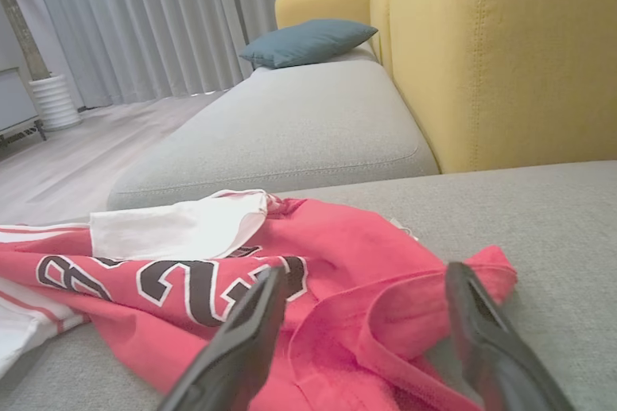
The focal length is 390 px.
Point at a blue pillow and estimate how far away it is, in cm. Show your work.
Location: (305, 44)
Edges: (248, 60), (368, 26)
Size in pixels = sqrt((368 - 248)^2 + (60 - 26)^2) = 125 px
Physical size: about 54.0 cm
Distance from the camera = focal length * physical size / size in pixels = 390 * 54.0 / 125 = 168.5 cm
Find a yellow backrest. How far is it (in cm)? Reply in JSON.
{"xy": [538, 20], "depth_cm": 44.7}
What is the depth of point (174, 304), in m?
0.217
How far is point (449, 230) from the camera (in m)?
0.307
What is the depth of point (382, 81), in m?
1.091
